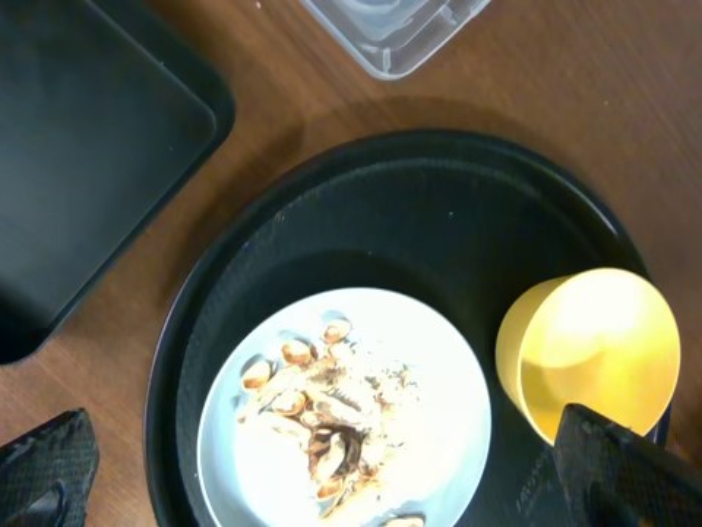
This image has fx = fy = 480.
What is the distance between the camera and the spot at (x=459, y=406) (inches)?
Approximately 13 in.
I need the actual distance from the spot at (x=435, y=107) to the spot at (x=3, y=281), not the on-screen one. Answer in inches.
11 in
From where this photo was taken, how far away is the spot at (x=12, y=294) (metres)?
Its depth is about 0.25 m.
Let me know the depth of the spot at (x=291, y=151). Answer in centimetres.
I'd say 29 cm.
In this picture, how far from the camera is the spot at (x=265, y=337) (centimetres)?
Its depth is about 29 cm.
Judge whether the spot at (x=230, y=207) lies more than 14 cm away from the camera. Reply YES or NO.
YES
